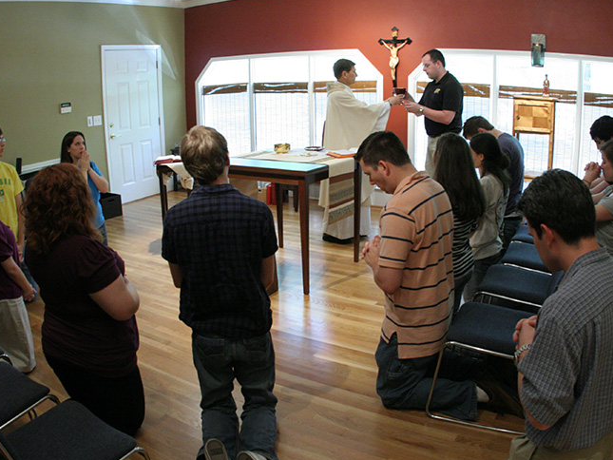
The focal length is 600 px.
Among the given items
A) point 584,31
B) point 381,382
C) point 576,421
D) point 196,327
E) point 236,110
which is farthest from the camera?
point 236,110

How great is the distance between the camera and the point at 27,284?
337cm

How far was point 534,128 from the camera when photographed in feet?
20.9

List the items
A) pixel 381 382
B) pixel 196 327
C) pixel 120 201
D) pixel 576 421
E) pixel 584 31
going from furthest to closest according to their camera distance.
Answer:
pixel 120 201 → pixel 584 31 → pixel 381 382 → pixel 196 327 → pixel 576 421

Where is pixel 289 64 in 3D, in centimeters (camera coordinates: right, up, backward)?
(-22, 215, -784)

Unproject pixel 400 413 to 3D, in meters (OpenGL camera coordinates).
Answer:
(0.48, -0.93, -3.04)

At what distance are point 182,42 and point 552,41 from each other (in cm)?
504

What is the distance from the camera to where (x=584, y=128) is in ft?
20.4

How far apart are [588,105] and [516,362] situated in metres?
5.26

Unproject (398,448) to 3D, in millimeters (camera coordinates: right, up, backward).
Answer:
(426, -1008, -2762)

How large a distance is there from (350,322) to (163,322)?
4.25ft

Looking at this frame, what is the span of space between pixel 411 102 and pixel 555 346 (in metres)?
4.17

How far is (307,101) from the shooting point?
7.84 metres

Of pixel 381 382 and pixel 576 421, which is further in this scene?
pixel 381 382

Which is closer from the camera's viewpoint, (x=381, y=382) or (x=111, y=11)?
(x=381, y=382)

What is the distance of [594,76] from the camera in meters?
6.06

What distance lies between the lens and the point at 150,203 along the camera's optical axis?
789 cm

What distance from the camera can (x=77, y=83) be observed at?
7.18 metres

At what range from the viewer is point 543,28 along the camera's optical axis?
598 centimetres

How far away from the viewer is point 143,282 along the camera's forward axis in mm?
5007

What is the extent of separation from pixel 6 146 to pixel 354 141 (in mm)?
3608

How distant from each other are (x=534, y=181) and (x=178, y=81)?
25.0 ft

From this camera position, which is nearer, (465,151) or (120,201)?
(465,151)
